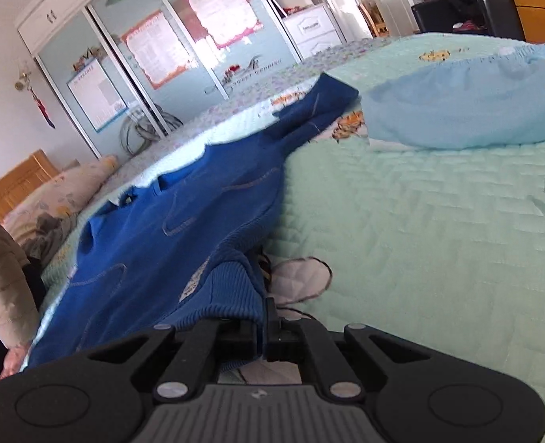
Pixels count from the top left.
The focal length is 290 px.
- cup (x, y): Not in frame
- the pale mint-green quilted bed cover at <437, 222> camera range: 18.8 cm
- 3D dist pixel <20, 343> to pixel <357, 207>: 62.1 cm
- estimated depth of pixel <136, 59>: 210.2 cm
